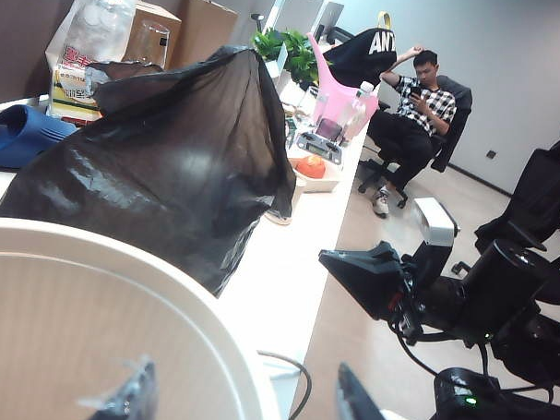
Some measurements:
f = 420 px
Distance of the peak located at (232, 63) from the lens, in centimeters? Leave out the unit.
35.5

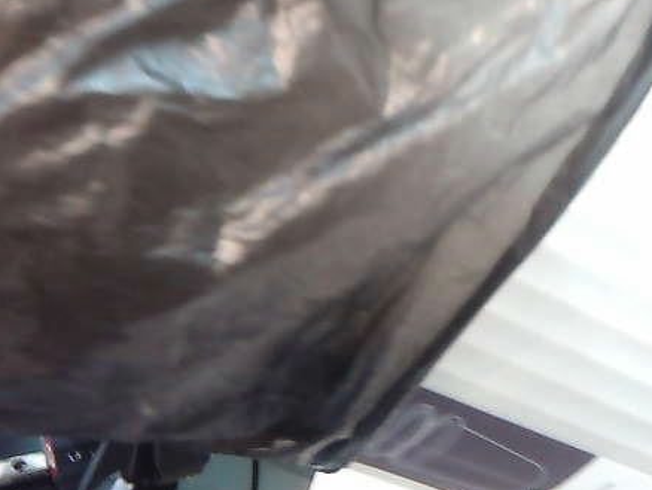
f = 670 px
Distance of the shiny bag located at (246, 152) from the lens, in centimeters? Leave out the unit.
9.5

